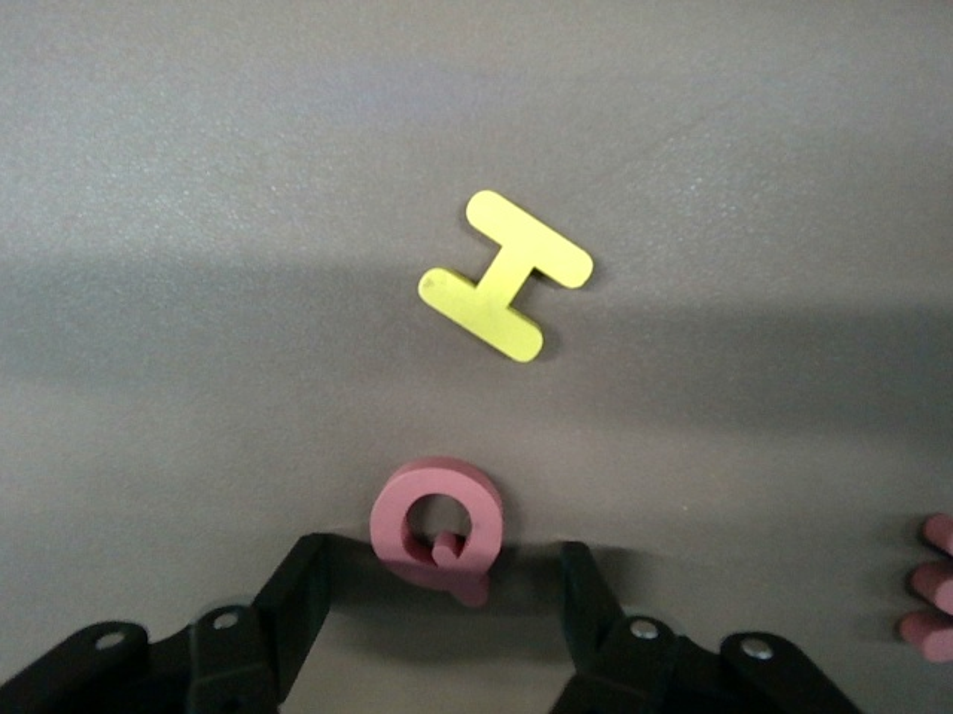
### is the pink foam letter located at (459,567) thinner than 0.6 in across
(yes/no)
no

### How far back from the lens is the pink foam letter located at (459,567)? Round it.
approx. 6 in

